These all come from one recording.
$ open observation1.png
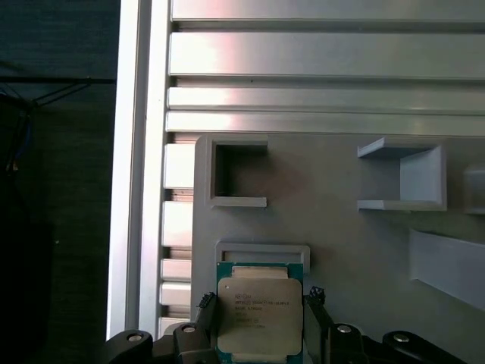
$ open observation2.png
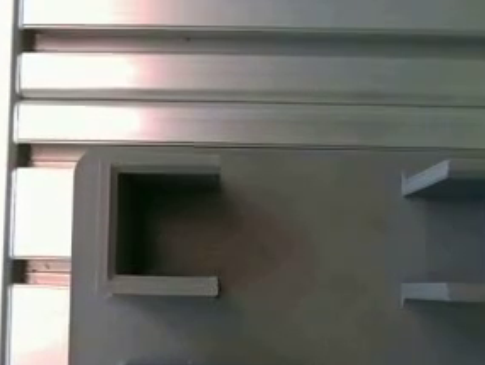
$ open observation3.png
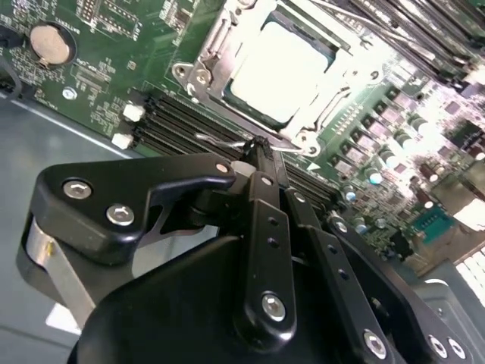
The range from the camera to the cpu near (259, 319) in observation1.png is 15.2 cm.
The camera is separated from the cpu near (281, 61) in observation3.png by 15.9 cm.
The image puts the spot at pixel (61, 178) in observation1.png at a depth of 106.5 cm.
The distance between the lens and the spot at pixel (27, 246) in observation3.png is 8.0 cm.
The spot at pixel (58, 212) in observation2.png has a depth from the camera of 22.4 cm.
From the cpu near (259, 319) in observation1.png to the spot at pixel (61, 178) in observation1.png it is 112.6 cm.
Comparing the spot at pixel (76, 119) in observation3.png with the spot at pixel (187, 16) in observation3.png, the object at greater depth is the spot at pixel (76, 119) in observation3.png.
